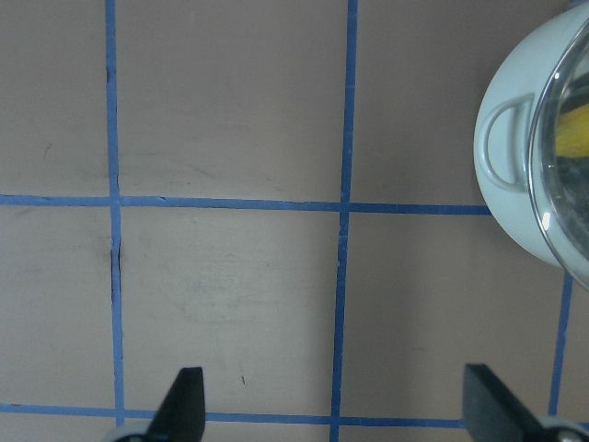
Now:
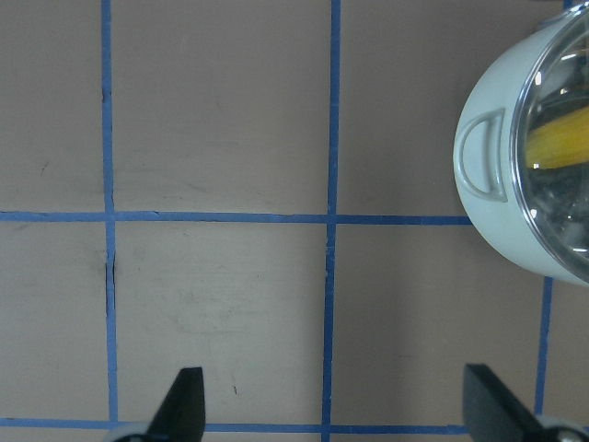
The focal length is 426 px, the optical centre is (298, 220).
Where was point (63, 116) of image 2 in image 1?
[67, 96]
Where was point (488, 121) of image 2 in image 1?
[515, 107]
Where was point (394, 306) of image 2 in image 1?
[407, 297]
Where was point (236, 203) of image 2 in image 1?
[245, 190]
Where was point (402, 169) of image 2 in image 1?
[420, 156]
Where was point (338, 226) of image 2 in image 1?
[351, 214]
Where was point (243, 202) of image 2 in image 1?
[253, 188]
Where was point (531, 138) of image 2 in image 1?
[560, 124]
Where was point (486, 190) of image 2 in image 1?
[510, 180]
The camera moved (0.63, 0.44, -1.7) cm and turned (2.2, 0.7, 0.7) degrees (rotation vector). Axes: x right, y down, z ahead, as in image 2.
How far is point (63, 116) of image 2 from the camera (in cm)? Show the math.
In image 1: (67, 96)
Lens distortion: small
Without the rotation = (67, 96) rotated by (-2.2, -0.7, -0.7) degrees = (61, 116)
Disparity in x = 61 - 63 = -2 px, too small to triangulate
Depth ≈ 44.7 cm
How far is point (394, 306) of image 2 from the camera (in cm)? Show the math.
In image 1: (407, 297)
Lens distortion: small
Without the rotation = (407, 297) rotated by (-2.2, -0.7, -0.7) degrees = (403, 312)
Disparity in x = 403 - 394 = 9 px, too small to triangulate
Depth ≈ 46.6 cm
